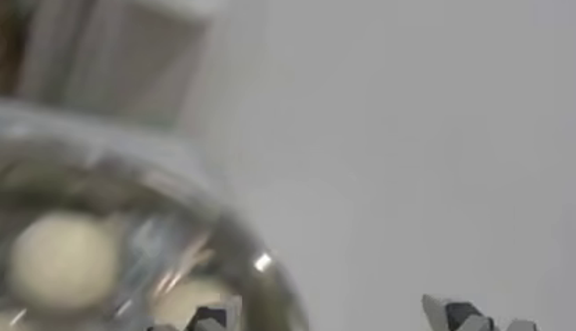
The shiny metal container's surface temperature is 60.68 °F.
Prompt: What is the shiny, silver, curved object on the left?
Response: It looks like a metal bowl or pan.

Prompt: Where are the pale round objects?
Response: They are in the shiny metal bowl.

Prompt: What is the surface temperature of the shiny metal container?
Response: 60.68 °F

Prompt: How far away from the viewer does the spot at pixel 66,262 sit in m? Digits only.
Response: 0.344

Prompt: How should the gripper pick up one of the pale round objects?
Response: Gently, from opposite sides, without squeezing hard.

